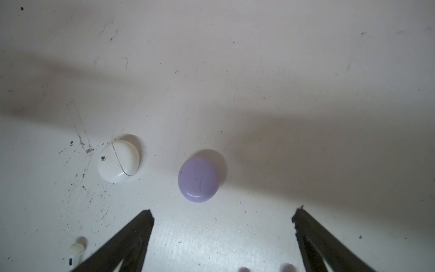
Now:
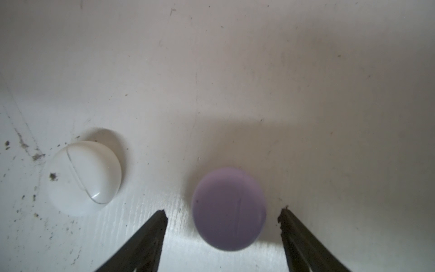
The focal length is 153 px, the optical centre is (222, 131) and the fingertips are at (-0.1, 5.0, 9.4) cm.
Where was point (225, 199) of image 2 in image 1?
[195, 170]
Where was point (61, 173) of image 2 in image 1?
[107, 156]
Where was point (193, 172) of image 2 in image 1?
[181, 160]
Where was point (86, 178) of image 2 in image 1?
[122, 160]
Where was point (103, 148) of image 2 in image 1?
[131, 144]
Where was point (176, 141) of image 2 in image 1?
[172, 142]
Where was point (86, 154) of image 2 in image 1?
[123, 146]
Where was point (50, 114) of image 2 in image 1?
[100, 124]
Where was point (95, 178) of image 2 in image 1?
[126, 160]
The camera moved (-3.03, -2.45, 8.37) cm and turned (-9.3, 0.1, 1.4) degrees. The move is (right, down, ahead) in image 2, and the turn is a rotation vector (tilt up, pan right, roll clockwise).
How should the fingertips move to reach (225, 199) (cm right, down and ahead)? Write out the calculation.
In image 1: (195, 170)
Lens distortion: small
With the camera's turn undone = (195, 170) rotated by (9.3, -0.1, -1.4) degrees = (196, 145)
Parallax in y = 145 - 199 = -54 px
Pixels from centre = 145 - 131 = 14 px
Depth = (focal length · move down - pixels from centre · move ahead) / parallax = (153 · (-2.45) - 14 · 8.37) / (-54) = (-374.85 - 117.18) / (-54) = -492.03 / (-54) = 9.1 cm
Right of the camera ≈ 0.2 cm
Down from the camera ≈ 3.8 cm
From the fingertips = (right, down, depth) - fingertips = (0.2, 3.8, 9.1) - (-0.1, 5.0, 9.4) = (0.3, -1.2, -0.3) cm
Between the fingers? maybe
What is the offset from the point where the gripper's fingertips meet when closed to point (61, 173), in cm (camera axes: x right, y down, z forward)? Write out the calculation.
In image 1: (107, 156)
Lens distortion: small
With the camera's turn undone = (107, 156) rotated by (9.3, -0.1, -1.4) degrees = (109, 134)
Parallax in x = 109 - 61 = 48 px
Pixels from centre = 109 - 222 = -113 px
Depth = (focal length · move right - pixels from centre · move ahead) / parallax = (153 · (-3.03) - (-113) · 8.37) / 48 = (-463.59 - (-945.81)) / 48 = 482.22 / 48 = 10.0 cm
Right of the camera ≈ -10.6 cm
Down from the camera ≈ 2.6 cm
From the fingertips = (right, down, depth) - fingertips = (-10.6, 2.6, 10.0) - (-0.1, 5.0, 9.4) = (-10.5, -2.4, 0.6) cm
Between the fingers? no
